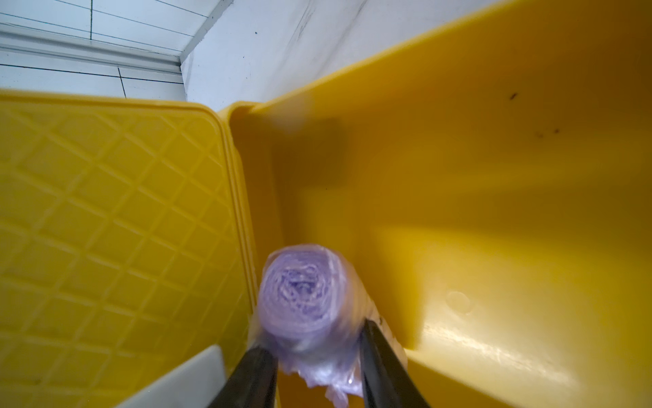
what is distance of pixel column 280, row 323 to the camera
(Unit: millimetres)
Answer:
~80 millimetres.
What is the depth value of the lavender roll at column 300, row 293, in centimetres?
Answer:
~8.6 centimetres.
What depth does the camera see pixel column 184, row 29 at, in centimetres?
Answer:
~41.7 centimetres.
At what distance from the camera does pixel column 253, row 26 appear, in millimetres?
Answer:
~299 millimetres.
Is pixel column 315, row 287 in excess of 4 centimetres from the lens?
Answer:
Yep.
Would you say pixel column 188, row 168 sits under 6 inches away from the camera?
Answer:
Yep.
